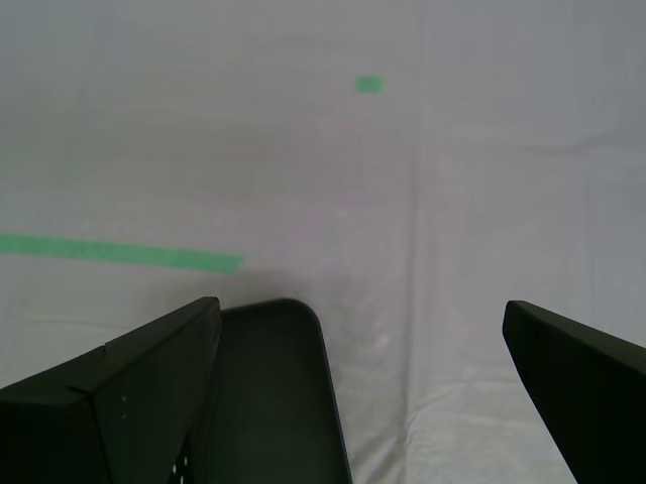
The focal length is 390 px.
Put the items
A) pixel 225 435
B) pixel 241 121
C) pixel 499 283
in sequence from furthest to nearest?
pixel 241 121, pixel 499 283, pixel 225 435

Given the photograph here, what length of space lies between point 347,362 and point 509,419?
148mm

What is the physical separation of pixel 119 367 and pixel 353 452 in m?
0.313

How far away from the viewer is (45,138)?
0.399 m

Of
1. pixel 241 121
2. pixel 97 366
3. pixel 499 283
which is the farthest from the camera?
pixel 241 121

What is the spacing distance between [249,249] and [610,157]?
0.377 m

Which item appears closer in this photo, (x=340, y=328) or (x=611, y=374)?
(x=611, y=374)

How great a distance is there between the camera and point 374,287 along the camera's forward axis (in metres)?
0.364

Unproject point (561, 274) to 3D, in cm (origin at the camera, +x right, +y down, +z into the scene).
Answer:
(21.9, 2.9, 36.7)

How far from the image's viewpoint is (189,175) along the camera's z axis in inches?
15.36

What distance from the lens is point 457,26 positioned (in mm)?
435

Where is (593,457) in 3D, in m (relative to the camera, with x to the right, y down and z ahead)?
(0.052, 0.042, 0.076)

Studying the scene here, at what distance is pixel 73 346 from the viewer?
1.146 ft

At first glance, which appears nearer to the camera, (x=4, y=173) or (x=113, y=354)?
(x=113, y=354)

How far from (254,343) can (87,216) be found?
0.208m

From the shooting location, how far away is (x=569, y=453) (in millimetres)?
82

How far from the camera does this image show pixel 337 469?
0.326 m

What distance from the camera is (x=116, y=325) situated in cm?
35.4

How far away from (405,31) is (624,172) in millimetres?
274

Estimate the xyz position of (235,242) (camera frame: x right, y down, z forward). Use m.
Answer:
(-0.090, -0.001, 0.374)

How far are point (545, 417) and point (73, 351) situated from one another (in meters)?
0.386

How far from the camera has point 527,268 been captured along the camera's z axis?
368 millimetres

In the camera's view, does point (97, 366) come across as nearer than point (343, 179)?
Yes
